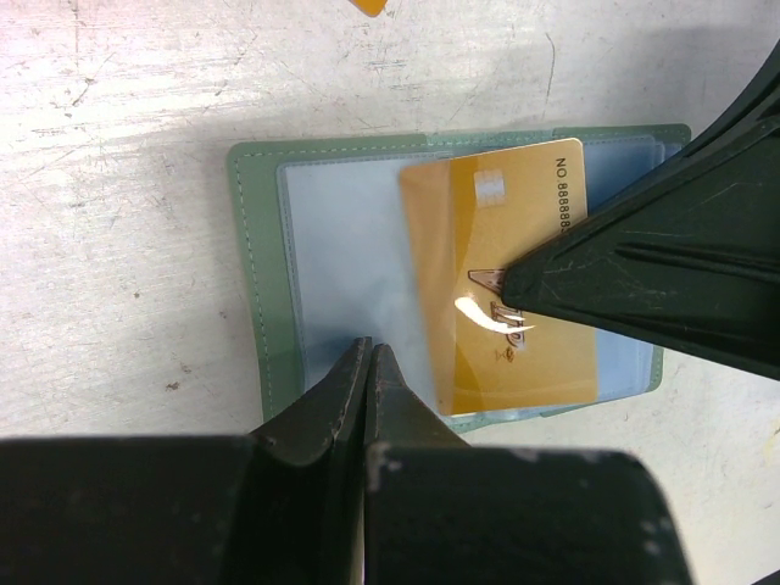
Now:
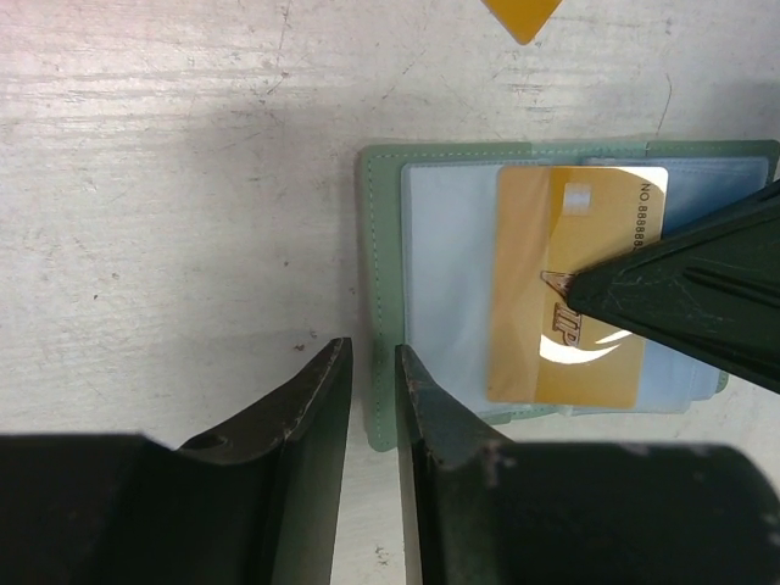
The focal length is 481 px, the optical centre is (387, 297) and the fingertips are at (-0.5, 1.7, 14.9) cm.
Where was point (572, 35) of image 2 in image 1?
[428, 1]
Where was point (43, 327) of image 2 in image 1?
out of view
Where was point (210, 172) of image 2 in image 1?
[20, 203]
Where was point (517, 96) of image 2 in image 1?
[377, 75]
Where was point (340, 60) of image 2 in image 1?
[155, 57]
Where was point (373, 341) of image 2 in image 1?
[259, 364]
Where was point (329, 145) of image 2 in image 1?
[161, 156]
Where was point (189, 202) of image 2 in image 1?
[1, 241]
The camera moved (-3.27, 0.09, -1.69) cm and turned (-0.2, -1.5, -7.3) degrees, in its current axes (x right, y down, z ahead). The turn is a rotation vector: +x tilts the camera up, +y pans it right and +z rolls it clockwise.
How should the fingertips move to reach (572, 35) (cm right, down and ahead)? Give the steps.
In image 1: (428, 1)
Lens distortion: small
With the camera's turn undone = (428, 1) rotated by (0.2, 1.5, 7.3) degrees = (478, 6)
Disparity in x = 478 - 572 = -94 px
Pixels from centre = 478 - 387 = 91 px
Depth = (focal length · move right - pixels from centre · move ahead) / disparity = (481 · (-3.27) - 91 · (-1.69)) / (-94) = (-1572.87 - (-153.79)) / (-94) = -1419.08 / (-94) = 15.1 cm
Right of the camera = (x - centre x) · depth / focal length = (572 - 387) · 15.1 / 481 = 5.8 cm
Down from the camera = (y - centre y) · depth / focal length = (35 - 297) · 15.1 / 481 = -8.2 cm
Offset = (right, down, depth) - fingertips = (5.8, -8.2, 15.1) - (-0.5, 1.7, 14.9) = (6.3, -9.9, 0.2) cm
Would closing now pinch that exact spot? no
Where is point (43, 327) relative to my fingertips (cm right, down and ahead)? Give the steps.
In image 1: out of view, so can't triangulate
Depth ≈ 13.4 cm
Right of the camera = (x - centre x) · depth / focal length = (43 - 387) · 13.4 / 481 = -9.6 cm
Down from the camera = (y - centre y) · depth / focal length = (327 - 297) · 13.4 / 481 = 0.8 cm
Offset = (right, down, depth) - fingertips = (-9.6, 0.8, 13.4) - (-0.5, 1.7, 14.9) = (-9.1, -0.9, -1.5) cm
Would closing now pinch that exact spot? no
